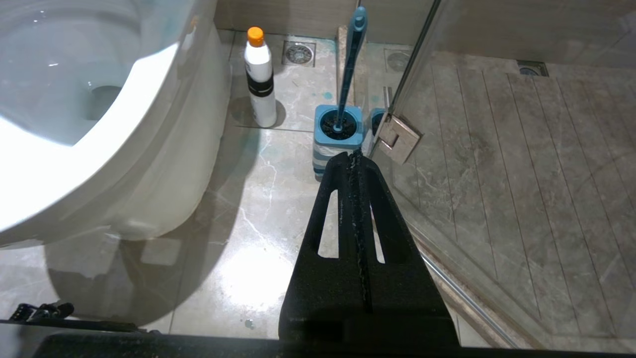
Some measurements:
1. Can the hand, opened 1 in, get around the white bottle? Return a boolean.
False
